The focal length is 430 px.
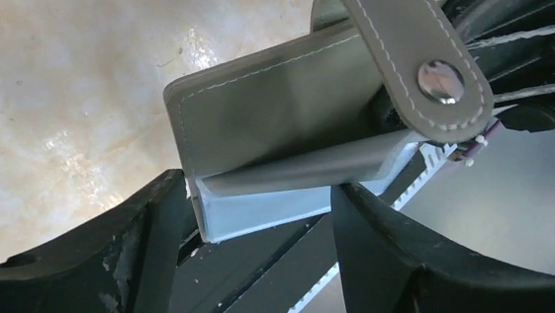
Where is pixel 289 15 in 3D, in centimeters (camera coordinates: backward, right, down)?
(-33.1, 0.9, -11.1)

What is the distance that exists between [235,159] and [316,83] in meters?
0.034

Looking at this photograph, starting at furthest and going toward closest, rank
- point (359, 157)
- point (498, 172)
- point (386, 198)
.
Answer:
point (498, 172), point (386, 198), point (359, 157)

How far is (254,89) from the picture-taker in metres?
0.107

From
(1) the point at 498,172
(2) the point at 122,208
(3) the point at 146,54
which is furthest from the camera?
(1) the point at 498,172

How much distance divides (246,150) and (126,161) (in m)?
0.189

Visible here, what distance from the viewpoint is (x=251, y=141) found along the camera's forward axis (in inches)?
4.94

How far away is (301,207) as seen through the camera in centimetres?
17.1

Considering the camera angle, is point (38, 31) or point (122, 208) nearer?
point (122, 208)

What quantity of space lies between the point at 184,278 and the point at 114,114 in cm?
14.3

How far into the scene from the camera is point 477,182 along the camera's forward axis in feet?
1.700

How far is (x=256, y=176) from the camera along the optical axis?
0.138 meters

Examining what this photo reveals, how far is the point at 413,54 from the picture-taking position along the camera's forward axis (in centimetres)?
8.6

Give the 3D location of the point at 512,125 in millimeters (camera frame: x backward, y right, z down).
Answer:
(-362, 195, -26)

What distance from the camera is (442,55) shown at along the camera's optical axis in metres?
0.087

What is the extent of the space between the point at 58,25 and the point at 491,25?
23.3 centimetres

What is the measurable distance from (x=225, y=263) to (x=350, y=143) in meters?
0.246

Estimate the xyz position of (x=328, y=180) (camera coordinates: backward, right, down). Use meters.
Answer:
(-0.137, 0.016, 0.007)

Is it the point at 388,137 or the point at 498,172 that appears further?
the point at 498,172

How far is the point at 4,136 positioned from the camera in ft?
0.811

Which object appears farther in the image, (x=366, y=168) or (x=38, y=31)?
(x=38, y=31)

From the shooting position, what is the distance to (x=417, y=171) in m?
0.453
